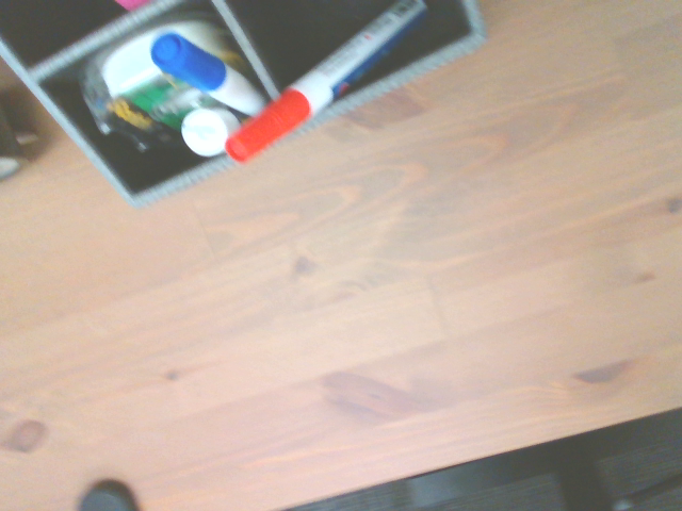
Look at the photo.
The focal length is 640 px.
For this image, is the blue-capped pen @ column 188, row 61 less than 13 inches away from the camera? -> Yes.
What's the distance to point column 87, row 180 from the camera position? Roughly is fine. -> Depth: 15 inches.
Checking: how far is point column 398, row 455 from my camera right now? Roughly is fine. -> It's roughly 16 inches from the lens.
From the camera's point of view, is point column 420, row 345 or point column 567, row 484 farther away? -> Farther: point column 567, row 484
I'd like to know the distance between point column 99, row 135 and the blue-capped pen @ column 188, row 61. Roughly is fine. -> I'd say 4 inches.
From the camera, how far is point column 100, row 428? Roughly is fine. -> It's 17 inches away.
